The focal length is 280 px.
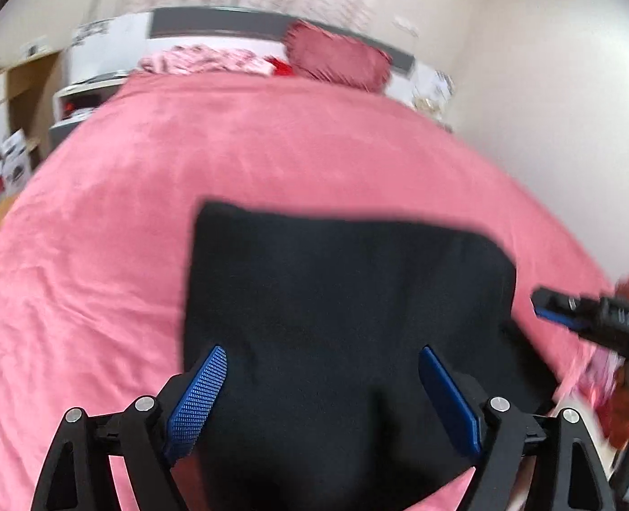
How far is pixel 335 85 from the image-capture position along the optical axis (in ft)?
4.585

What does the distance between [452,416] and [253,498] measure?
11.2 centimetres

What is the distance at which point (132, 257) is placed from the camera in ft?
0.688

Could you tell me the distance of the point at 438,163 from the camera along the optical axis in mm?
664

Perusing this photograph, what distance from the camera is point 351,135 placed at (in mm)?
611

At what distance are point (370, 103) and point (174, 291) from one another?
48.85 inches

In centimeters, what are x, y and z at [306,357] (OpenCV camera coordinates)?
(-0.5, 6.2, 16.2)

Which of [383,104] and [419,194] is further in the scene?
[383,104]

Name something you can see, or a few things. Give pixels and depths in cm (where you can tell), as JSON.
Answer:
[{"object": "pink bedspread", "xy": [188, 163], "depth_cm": 34.2}, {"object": "pink pillow", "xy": [337, 59], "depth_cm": 136.0}, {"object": "black pants", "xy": [346, 289]}, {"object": "pale wall", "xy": [549, 109]}, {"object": "grey headboard", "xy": [233, 23]}]

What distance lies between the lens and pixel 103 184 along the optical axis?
0.275 metres

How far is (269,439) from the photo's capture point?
12.5cm

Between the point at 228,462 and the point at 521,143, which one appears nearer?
the point at 228,462

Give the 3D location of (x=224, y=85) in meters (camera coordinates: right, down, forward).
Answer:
(-0.306, -0.576, 0.785)

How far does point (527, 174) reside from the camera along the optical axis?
143.8 centimetres

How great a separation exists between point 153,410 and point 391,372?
142 mm

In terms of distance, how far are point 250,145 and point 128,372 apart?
1.245 feet

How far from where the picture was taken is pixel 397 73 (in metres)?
1.659

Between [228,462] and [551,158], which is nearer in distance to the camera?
[228,462]
